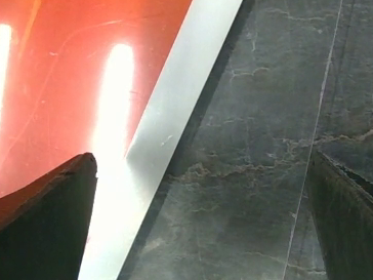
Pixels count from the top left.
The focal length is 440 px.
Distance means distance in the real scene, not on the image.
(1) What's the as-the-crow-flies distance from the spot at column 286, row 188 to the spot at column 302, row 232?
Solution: 0.7 inches
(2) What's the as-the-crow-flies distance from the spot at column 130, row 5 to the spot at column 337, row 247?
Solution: 4.2 inches
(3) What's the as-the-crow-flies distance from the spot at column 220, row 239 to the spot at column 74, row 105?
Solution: 3.0 inches
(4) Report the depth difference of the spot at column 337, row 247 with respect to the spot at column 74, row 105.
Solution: -2.2 inches
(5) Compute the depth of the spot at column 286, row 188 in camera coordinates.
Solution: 6.2 inches
